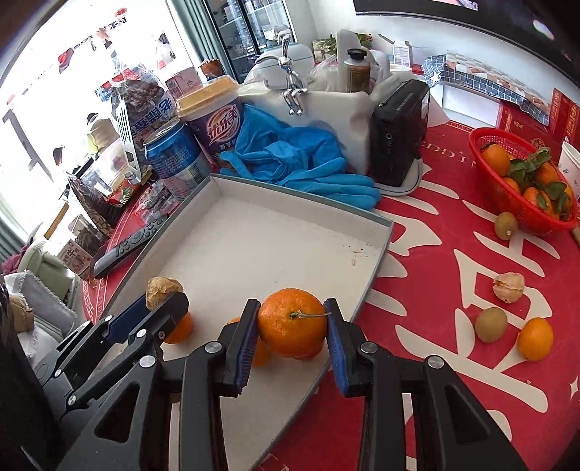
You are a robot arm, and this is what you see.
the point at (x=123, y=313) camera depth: 12.0 centimeters
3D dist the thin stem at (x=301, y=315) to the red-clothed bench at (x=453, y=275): 13.6 centimeters
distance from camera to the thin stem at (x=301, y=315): 9.7 centimeters
